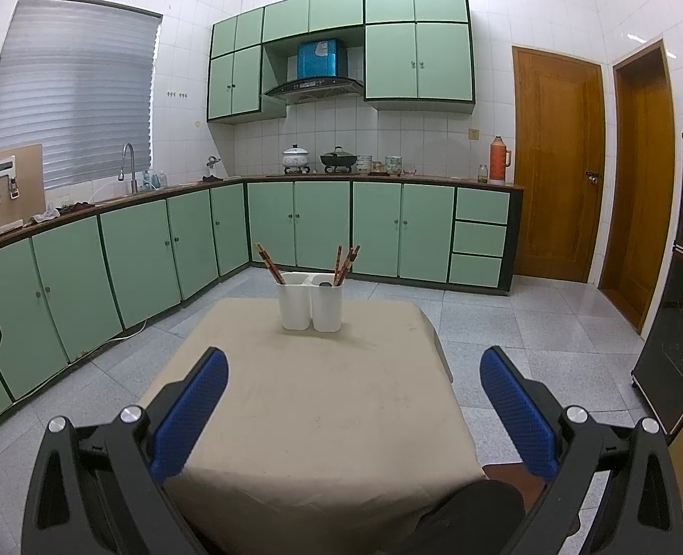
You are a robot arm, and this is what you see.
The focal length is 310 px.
Please report the distance between the lens and the spot at pixel (430, 247). Use m. Round it. Approximately 2.1 m.
Please report the distance between the lens and the spot at pixel (307, 233). Use m. Round it. Approximately 2.4 m.
Please report the distance between the lens and the spot at pixel (346, 473). Use m. Round it. Approximately 0.4 m.
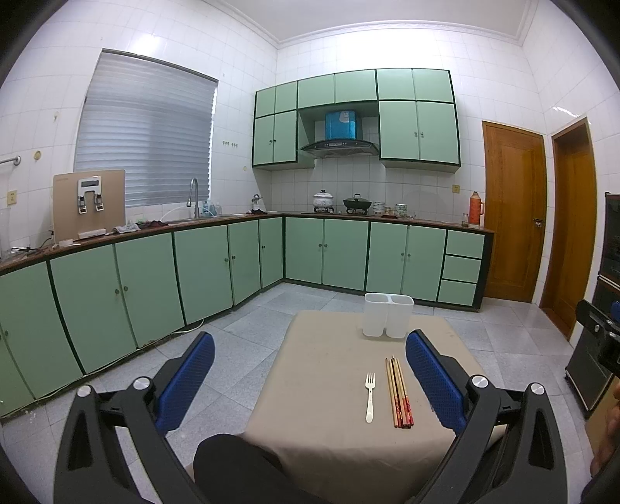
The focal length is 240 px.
Please report the distance between the lens and the spot at pixel (293, 282). Use m. Round it. Approximately 2.7 m.
Please report the distance between the lens and the spot at pixel (296, 378). Use m. Round it. Approximately 0.5 m.
Please report the distance between the lens and the spot at pixel (229, 370). Use m. Round it. Approximately 1.2 m.
